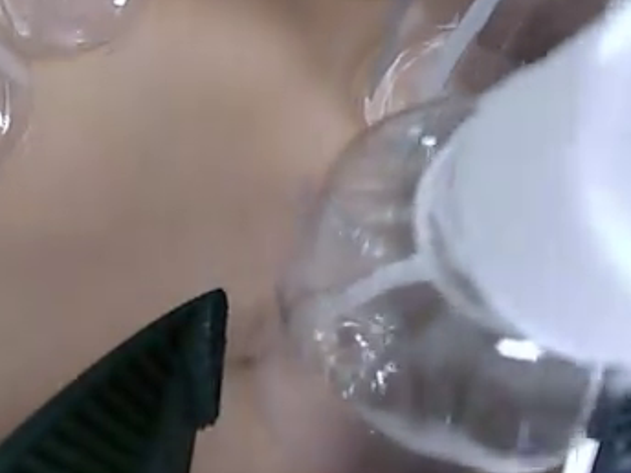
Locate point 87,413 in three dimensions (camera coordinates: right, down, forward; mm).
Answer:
(-28, 22, 102)

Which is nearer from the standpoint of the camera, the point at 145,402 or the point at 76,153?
the point at 145,402

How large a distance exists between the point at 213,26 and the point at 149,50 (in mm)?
17

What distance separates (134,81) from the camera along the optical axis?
19.8 centimetres

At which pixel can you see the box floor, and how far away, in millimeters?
[189, 176], 193 millimeters

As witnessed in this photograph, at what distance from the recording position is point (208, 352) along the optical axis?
119 millimetres

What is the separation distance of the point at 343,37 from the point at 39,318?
0.10 meters

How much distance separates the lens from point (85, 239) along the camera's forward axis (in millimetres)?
185

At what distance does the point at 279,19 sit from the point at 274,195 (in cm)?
4.7

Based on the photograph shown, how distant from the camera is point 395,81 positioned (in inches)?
7.54

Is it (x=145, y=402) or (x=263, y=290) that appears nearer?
(x=145, y=402)

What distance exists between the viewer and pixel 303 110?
20.2 centimetres

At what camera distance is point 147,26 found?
203 millimetres

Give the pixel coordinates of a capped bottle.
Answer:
(402,343)

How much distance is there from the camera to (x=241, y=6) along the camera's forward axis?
0.21m

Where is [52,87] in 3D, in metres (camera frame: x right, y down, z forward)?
(-0.062, -0.035, 0.194)

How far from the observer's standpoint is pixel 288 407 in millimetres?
178
